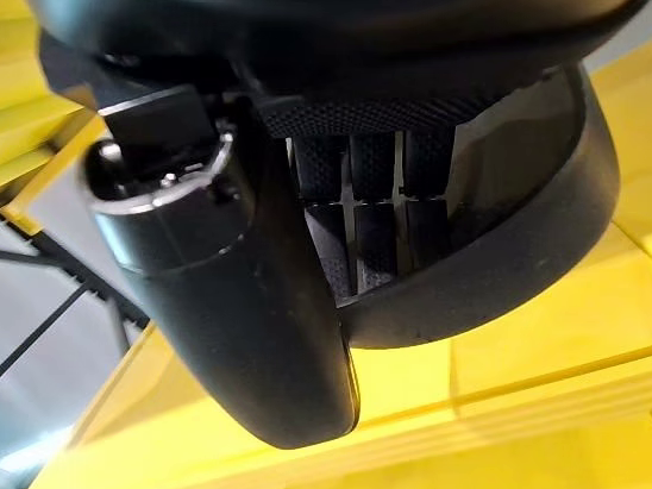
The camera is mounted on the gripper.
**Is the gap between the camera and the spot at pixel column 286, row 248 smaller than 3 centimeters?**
no

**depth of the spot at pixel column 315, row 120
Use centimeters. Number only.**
7.4

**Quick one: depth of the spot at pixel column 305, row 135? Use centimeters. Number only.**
7.8

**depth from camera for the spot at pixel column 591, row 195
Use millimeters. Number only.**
101

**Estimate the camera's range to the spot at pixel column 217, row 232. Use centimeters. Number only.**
6.4

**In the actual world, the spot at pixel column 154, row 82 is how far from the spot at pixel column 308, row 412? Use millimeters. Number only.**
84

